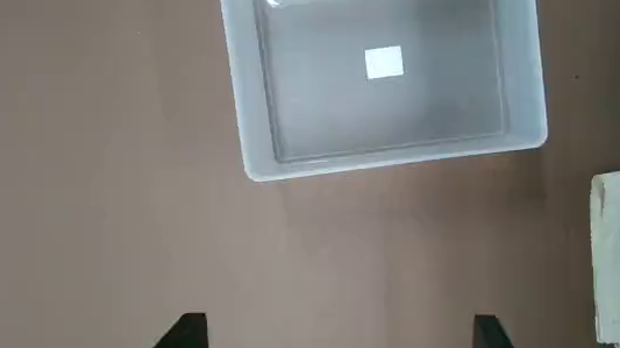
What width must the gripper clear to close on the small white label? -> I'd put it at 1.7 in.
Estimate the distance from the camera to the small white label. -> It's 22.5 in away.
